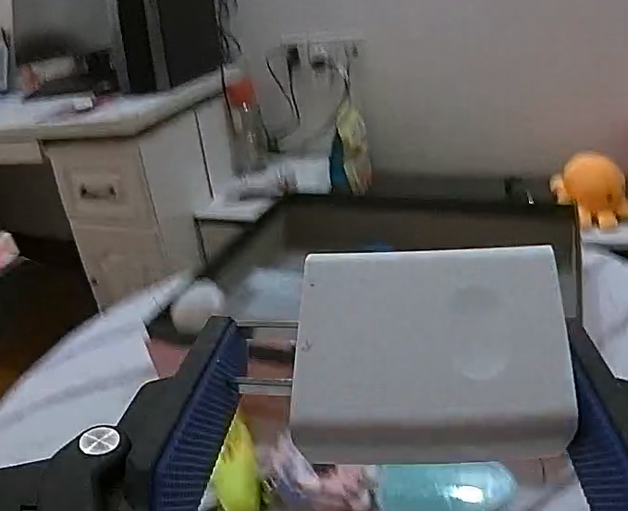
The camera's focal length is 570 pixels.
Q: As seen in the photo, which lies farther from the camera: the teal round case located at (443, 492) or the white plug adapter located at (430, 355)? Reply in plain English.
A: Between the teal round case located at (443, 492) and the white plug adapter located at (430, 355), the more distant from the lens is the teal round case.
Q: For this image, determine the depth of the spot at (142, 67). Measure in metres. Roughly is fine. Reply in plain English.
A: From the viewpoint of this photo, the spot at (142, 67) is 1.32 m away.
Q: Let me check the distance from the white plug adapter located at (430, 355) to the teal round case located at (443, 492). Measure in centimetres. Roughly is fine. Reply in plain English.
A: In the real scene, the white plug adapter located at (430, 355) and the teal round case located at (443, 492) are separated by 19 cm, point to point.
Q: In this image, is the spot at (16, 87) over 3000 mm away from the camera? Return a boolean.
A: false
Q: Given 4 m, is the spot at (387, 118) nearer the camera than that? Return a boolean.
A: true
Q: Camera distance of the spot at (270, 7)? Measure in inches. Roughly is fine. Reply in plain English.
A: The spot at (270, 7) has a depth from the camera of 58 in.
